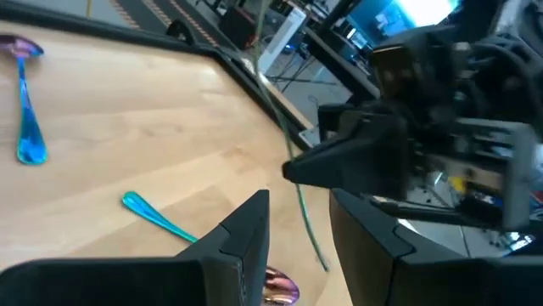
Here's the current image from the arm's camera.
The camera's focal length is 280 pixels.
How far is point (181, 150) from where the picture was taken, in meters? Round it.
0.37m

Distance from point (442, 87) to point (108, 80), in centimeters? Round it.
39cm

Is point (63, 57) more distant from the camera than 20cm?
Yes

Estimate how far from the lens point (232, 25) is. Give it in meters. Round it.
3.84m

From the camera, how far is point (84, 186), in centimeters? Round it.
25cm

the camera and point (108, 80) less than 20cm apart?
No

